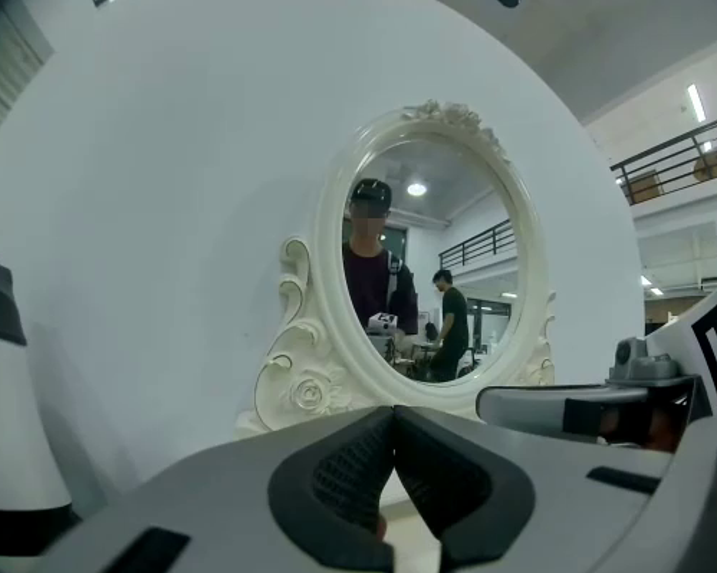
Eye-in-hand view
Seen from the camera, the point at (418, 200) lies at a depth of forty-four centimetres.
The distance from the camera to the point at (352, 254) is thirty-eight centimetres.
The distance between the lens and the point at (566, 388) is eight centimetres.
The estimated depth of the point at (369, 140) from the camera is thirty-eight centimetres.
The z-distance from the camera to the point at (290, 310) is thirty-three centimetres.
